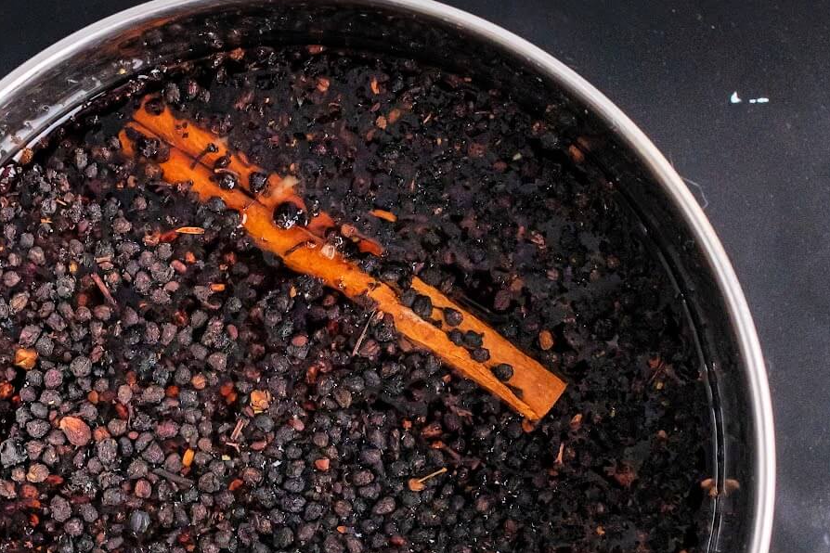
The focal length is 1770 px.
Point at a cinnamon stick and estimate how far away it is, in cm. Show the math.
Position in the image: (324, 251)
Edges: (134, 118), (551, 405)
Apparent span = √((551 - 134)² + (405 - 118)²) = 506 px
Real span ≈ 9.8 cm
Distance from the camera = focal length × real span / apparent span = 1770 × 9.8 / 506 = 34.3 cm
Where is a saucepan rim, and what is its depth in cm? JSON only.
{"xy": [550, 73], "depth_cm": 30.1}
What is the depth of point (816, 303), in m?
0.330
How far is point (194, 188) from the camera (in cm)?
34.4
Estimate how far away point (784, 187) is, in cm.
33.0
